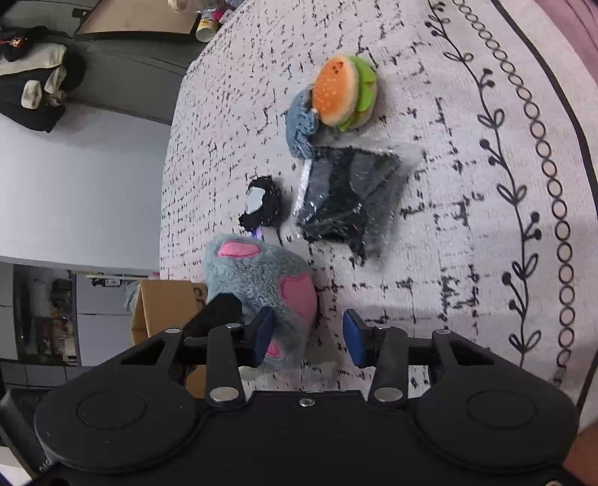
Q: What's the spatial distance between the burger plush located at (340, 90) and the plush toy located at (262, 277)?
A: 0.127 meters.
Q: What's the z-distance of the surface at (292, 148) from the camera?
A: 0.214 meters.
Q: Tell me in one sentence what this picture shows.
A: A black two-jawed gripper is over a white cloth with dark patterns, where soft toys, a burger-shaped item and a clear plastic packet lie, with a cardboard box nearby.
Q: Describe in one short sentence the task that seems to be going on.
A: A gripper seems to be picking up or moving small items on a patterned cloth.
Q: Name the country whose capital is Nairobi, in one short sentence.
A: Nairobi is the capital of Kenya.
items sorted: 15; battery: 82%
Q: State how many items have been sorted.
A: 15 items
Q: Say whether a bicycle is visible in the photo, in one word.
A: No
